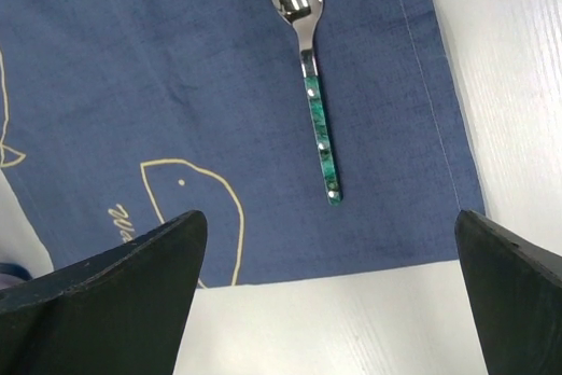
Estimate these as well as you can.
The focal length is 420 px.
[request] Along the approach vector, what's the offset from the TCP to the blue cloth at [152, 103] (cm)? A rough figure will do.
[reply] Roughly 22 cm
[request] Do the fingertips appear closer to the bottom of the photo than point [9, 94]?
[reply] Yes
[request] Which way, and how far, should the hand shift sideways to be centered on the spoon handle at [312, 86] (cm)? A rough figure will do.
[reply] 2 cm to the left
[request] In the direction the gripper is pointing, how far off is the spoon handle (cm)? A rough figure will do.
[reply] Roughly 18 cm
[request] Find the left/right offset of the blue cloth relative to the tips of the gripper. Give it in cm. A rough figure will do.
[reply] 17 cm to the left
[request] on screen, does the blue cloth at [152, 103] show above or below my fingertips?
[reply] Above
